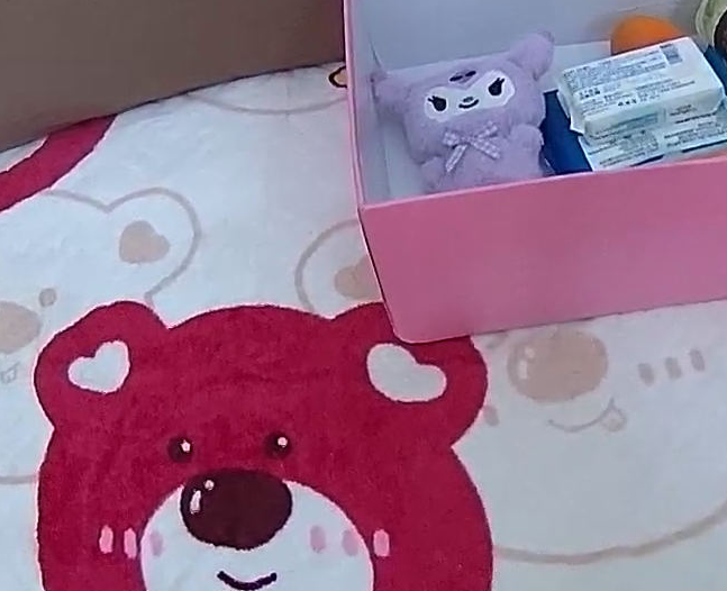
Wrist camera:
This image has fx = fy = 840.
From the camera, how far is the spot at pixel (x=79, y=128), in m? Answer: 0.543 m
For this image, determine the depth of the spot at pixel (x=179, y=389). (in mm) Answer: 421 mm
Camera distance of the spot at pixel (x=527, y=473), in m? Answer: 0.366 m
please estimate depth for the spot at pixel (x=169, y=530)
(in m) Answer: 0.379 m
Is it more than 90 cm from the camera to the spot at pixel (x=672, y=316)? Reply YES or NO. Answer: NO
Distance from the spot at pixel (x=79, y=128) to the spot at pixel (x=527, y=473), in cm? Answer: 37.7 cm
